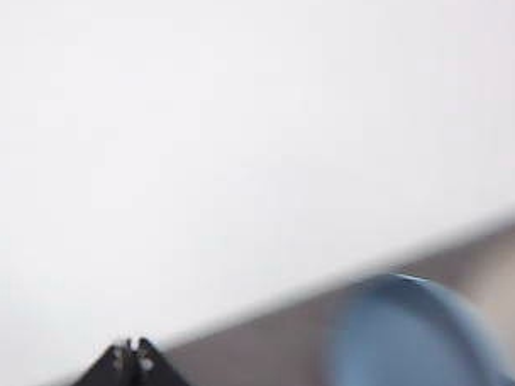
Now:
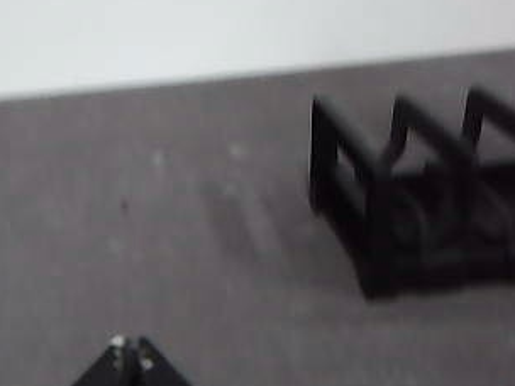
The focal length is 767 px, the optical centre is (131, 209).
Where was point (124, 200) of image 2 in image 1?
out of view
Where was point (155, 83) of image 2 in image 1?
out of view
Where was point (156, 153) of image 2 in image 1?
out of view
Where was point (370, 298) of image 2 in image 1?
out of view
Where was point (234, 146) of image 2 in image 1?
out of view
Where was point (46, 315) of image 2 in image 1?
out of view
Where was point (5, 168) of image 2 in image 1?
out of view
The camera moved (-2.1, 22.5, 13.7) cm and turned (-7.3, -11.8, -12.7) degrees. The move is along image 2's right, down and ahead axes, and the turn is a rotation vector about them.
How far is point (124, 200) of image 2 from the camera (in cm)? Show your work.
In image 1: out of view, so can't triangulate
Estimated depth ≈ 55.5 cm
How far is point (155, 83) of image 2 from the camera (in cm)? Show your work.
In image 1: out of view, so can't triangulate
Estimated depth ≈ 78.5 cm
